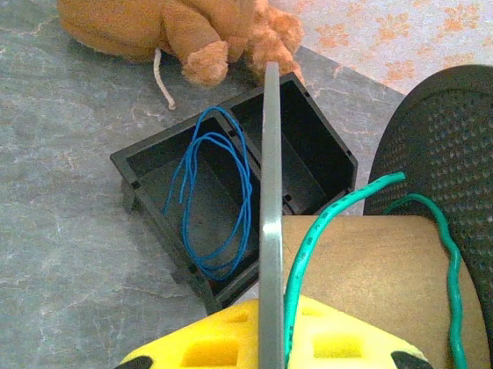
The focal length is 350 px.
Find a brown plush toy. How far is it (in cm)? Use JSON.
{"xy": [212, 20], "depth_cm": 37.5}
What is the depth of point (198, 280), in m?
0.301
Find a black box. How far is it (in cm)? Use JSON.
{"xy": [319, 163], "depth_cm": 46.9}
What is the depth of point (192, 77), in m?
0.365
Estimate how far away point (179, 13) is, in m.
0.355
